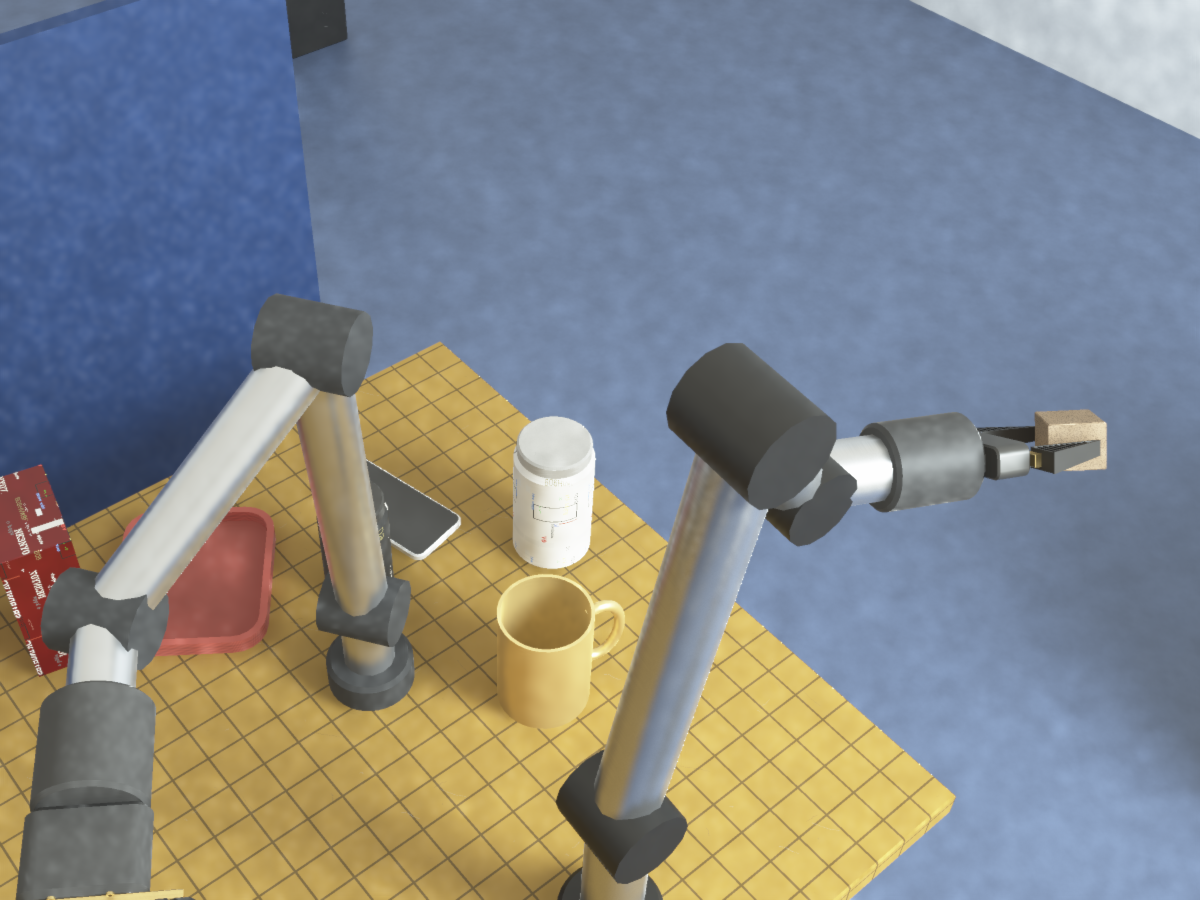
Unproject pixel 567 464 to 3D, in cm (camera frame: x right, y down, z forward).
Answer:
(-3.0, 1.3, 132.9)

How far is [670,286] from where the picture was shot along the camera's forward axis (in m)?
2.728

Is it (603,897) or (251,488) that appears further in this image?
(251,488)

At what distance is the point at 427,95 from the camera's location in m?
3.144

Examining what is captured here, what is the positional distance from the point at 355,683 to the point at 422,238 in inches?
64.45

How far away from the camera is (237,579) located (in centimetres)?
139.6

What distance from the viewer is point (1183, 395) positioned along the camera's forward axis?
258.3 cm

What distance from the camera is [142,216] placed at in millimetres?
1634

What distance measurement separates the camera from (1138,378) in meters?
2.609

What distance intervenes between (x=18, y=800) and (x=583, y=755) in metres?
0.480

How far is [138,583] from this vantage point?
3.245 ft

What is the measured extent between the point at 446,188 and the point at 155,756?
72.11 inches

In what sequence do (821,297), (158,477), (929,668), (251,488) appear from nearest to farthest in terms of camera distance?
(251,488)
(158,477)
(929,668)
(821,297)

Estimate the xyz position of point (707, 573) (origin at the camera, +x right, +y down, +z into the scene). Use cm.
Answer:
(6.3, 7.3, 85.7)

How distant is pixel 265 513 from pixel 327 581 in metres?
0.236

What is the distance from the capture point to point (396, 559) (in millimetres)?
1427

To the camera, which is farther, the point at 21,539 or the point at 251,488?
the point at 251,488
